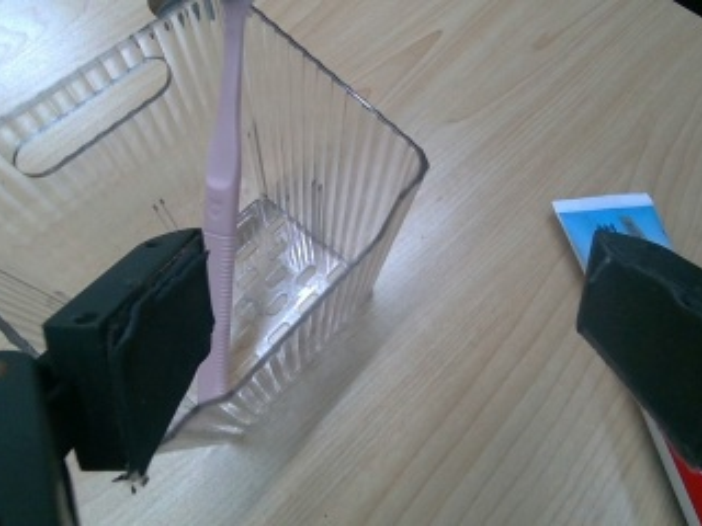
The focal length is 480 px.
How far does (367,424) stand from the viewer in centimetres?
21.1

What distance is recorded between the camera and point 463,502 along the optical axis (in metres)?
0.201

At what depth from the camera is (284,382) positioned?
0.197 meters

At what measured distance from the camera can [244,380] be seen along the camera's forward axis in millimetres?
133

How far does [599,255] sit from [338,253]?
162 mm

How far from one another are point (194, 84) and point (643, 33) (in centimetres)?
31.4

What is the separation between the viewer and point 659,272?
0.074 meters

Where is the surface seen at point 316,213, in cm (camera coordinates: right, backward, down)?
(-1.6, -22.3, -2.3)

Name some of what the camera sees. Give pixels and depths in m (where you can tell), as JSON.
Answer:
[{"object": "toothpaste", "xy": [615, 224]}, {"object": "toothbrush", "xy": [222, 198], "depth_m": 0.164}]

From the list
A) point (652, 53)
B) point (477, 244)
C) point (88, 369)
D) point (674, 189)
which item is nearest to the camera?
point (88, 369)

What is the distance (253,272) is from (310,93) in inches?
4.15

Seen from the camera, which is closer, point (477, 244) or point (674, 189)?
point (477, 244)

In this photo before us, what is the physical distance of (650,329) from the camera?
0.074m

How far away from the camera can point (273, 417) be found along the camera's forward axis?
21.0cm

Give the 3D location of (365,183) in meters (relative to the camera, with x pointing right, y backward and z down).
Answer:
(0.005, -0.173, -0.029)

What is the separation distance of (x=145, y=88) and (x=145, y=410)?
11.8cm

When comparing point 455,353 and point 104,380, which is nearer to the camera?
point 104,380

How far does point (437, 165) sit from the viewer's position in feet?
0.876
